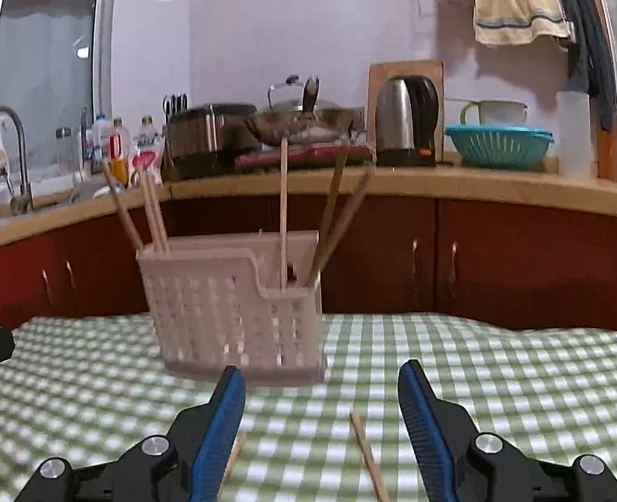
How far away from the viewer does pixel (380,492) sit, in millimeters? About 214 millimeters.
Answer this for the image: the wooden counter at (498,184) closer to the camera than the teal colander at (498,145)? Yes.
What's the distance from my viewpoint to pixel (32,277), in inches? About 25.7 inches.
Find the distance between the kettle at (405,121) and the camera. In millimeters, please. About 801 millimeters.
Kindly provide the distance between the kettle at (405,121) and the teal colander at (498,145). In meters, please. About 0.230 meters.
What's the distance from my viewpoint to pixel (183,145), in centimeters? About 107.0 centimeters.
